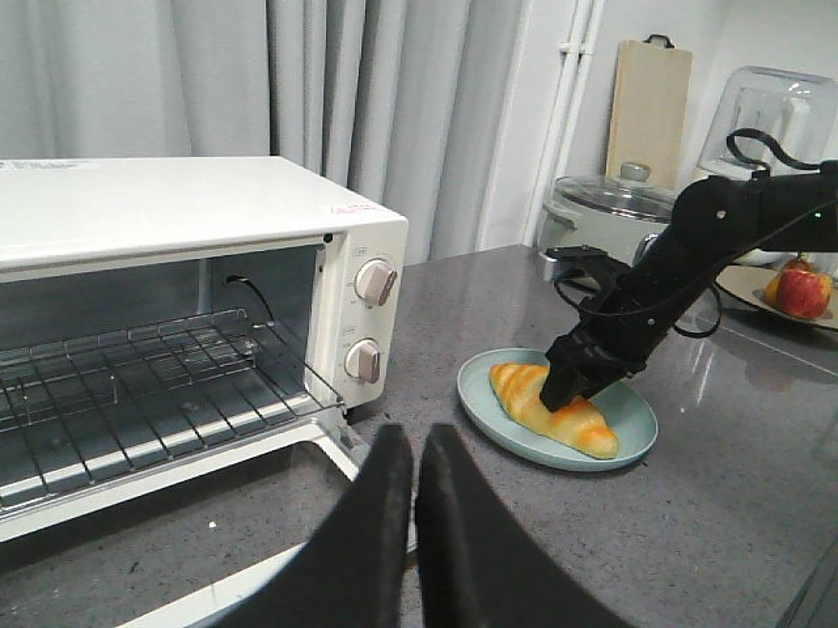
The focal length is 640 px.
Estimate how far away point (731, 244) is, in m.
0.48
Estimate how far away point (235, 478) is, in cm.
50.4
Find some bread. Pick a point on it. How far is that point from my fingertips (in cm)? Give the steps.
Where the fingertips would meet: pixel (417, 471), depth ≈ 11.6 cm
Bread: pixel (578, 424), depth ≈ 60.6 cm
Ahead = object depth − fingertip depth = 60.6 − 11.6 = 49.0 cm
Right of the fingertips ≈ 14.9 cm
Down from the fingertips ≈ 9.5 cm
Distance = √(ahead² + right² + down²) = √(49.0² + 14.9² + 9.5²) = 52.1 cm
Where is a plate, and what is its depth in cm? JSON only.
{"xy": [626, 411], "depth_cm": 67.9}
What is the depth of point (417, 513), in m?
0.10
